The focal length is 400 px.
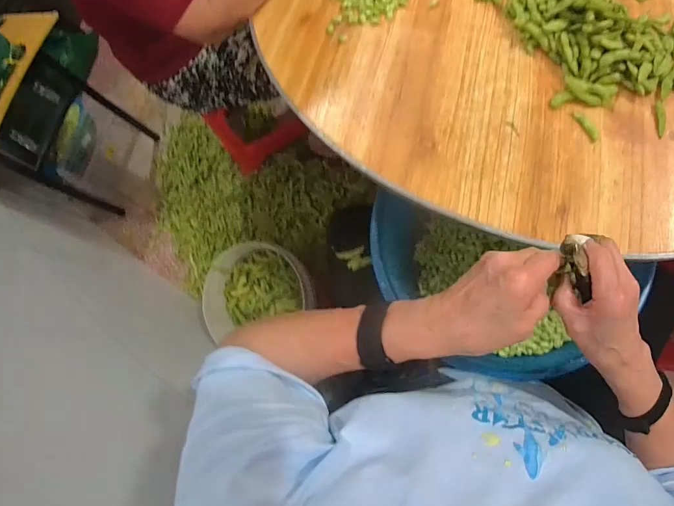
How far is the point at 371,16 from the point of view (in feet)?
1.520

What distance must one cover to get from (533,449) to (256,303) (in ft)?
2.801

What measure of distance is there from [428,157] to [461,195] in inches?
2.19

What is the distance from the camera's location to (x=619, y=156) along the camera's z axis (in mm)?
345

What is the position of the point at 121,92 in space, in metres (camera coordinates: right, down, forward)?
(-1.096, -0.716, 1.632)

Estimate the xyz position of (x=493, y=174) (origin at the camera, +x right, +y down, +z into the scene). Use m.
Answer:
(0.162, -0.082, 0.389)

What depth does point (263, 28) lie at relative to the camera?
521 millimetres

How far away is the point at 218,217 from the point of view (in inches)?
52.98

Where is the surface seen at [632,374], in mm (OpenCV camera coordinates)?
(245, 116, 265)

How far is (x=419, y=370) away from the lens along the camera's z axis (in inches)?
13.51

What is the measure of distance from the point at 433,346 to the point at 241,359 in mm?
161

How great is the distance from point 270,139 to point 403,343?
43.27 inches

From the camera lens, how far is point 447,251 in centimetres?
65.0

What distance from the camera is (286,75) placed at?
49.1cm

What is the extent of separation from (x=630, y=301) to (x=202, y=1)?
667mm

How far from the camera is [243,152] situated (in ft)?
4.177

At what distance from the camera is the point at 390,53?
1.472 ft
